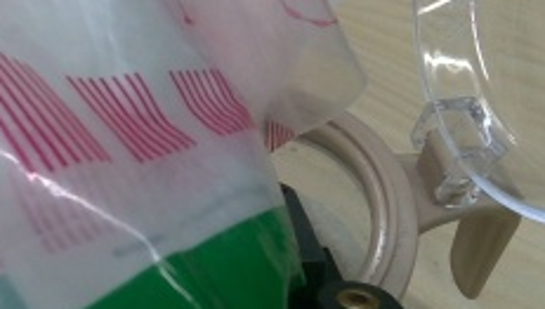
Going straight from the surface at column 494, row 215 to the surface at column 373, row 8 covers 198 millimeters.
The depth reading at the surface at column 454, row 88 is 116 millimeters.
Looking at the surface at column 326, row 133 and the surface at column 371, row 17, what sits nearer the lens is the surface at column 326, row 133.
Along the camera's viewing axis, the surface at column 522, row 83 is 264 millimeters out.
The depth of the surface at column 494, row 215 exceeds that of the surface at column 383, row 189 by 30 millimeters.
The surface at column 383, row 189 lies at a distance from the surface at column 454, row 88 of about 30 millimeters.
